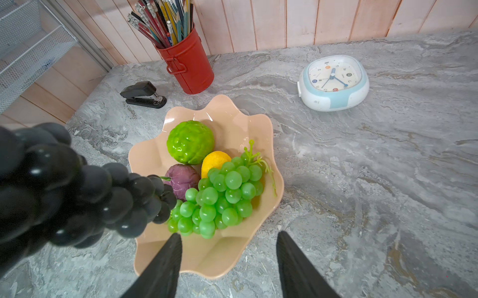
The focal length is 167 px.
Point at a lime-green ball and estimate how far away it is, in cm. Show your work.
Pixel: (190, 141)
Opposite edges: (174, 159), (206, 126)
Size in the image = sqrt((206 - 174)^2 + (159 - 126)^2) = 46 px
Actual size ≈ 6.8 cm
Depth = focal length * actual size / size in the image = 167 * 6.8 / 46 = 24.7 cm
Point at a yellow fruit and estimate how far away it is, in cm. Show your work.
Pixel: (214, 159)
Opposite edges: (201, 170), (226, 153)
Size in the image = sqrt((226 - 201)^2 + (170 - 153)^2) = 30 px
Actual size ≈ 4.4 cm
Depth = focal length * actual size / size in the image = 167 * 4.4 / 30 = 24.5 cm
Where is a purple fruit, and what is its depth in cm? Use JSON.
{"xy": [182, 183], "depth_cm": 24.2}
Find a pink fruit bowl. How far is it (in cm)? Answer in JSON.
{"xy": [206, 268], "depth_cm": 17.7}
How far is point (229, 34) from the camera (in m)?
0.454
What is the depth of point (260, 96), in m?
0.352
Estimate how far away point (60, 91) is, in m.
0.592
